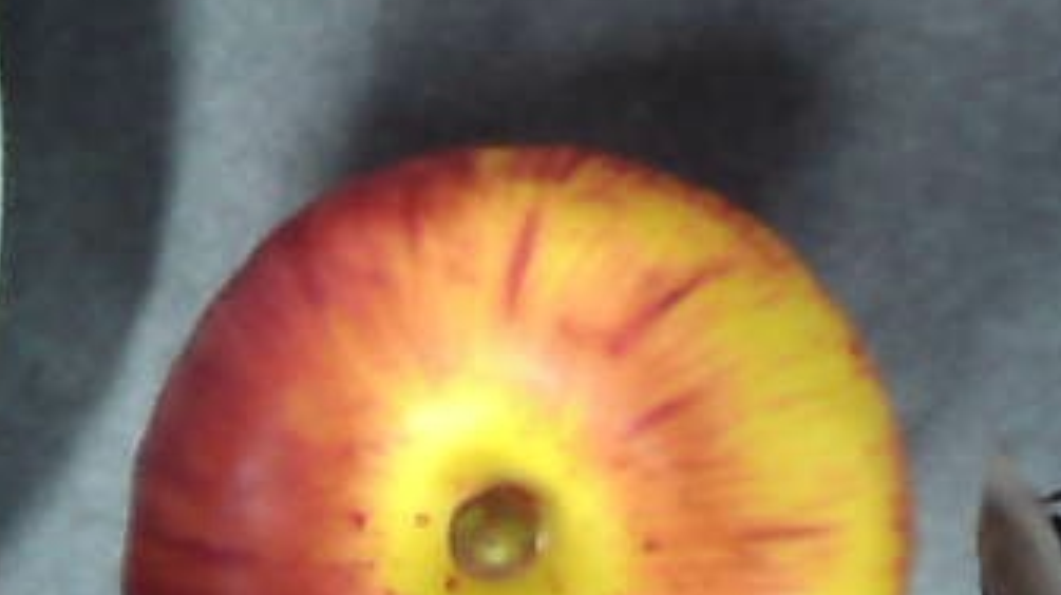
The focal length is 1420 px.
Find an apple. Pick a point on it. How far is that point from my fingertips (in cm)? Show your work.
Where the fingertips would meet: pixel (498, 524), depth ≈ 13.4 cm
Apple: pixel (520, 504), depth ≈ 11.7 cm
Forward = object depth - fingertip depth = 11.7 - 13.4 = -1.7 cm
Right of the fingertips ≈ 0.2 cm
Down from the fingertips ≈ -0.5 cm
Straight-line distance = √(forward² + right² + down²) = √((-1.7)² + 0.2² + (-0.5)²) = 1.8 cm
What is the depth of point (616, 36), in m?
0.172
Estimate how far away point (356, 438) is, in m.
0.116
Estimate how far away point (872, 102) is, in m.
0.170
